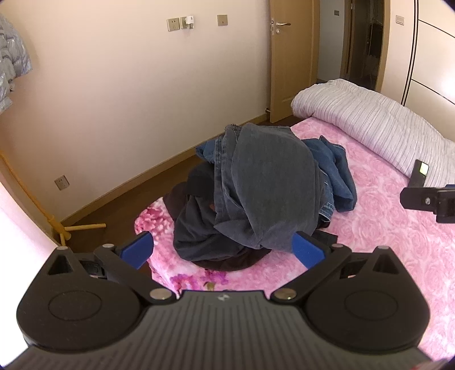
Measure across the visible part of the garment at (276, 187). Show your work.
Real span ≈ 25.7 cm
Endpoints: (214, 188), (323, 187)
Span in pixels = sqrt((323 - 214)^2 + (188 - 187)^2) = 109 px
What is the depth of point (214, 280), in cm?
48.4
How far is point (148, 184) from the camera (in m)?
1.56
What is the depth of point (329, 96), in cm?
93.7
